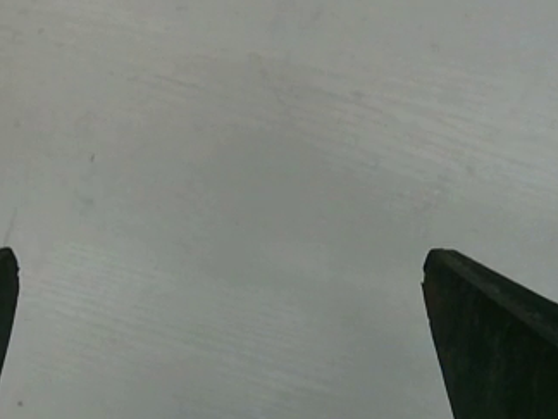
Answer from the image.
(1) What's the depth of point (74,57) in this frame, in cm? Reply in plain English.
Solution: In camera coordinates, point (74,57) has a depth of 32.4 cm.
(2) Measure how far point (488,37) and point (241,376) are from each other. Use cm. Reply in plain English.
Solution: Taking depth into account, point (488,37) and point (241,376) are 18.7 cm apart.
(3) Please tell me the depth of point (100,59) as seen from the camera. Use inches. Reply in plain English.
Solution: From where the picture was taken, point (100,59) is about 12.7 in away.
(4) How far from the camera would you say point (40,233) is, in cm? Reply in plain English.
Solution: The estimated depth of point (40,233) from the camera is 32.4 cm.
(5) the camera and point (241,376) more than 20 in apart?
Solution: no
